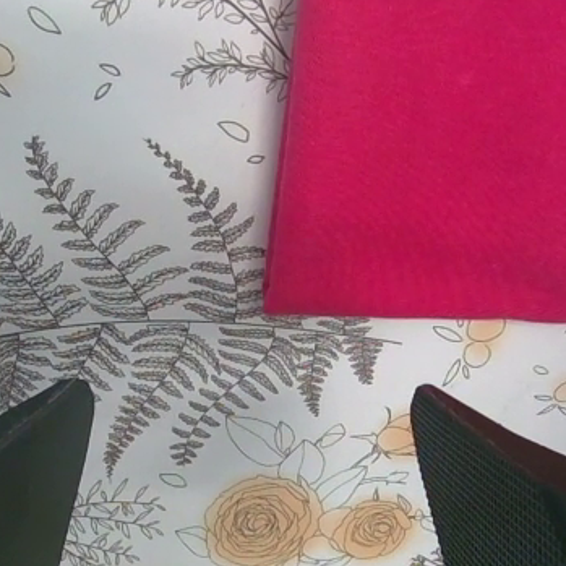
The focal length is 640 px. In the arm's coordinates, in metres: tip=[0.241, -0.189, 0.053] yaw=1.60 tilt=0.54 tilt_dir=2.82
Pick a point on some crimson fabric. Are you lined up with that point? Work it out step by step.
Crimson fabric: pixel (535, 112)
Spot straight below the gripper: (220, 335)
Gap right in the picture ~ 0.083 m
Gap up in the picture ~ 0.062 m
Picture right, in the arm's axes = (cos(yaw), sin(yaw)) = (cos(1.60), sin(1.60)) = (-0.029, 1.000)
Picture up, in the arm's axes = (-sin(yaw), cos(yaw)) = (-1.000, -0.029)
Move = gap right * picture right + gap up * picture up = 0.083 * (-0.029, 1.000) + 0.062 * (-1.000, -0.029) = (-0.064, 0.081) m
New position = tip + move = (0.241, -0.189) + (-0.064, 0.081) = (0.177, -0.108) m
Length of the move = sqrt((-0.064)**2 + 0.081**2) = 0.103 m
Lined up (within 0.02 m)? 0.103 >= 0.02, so no
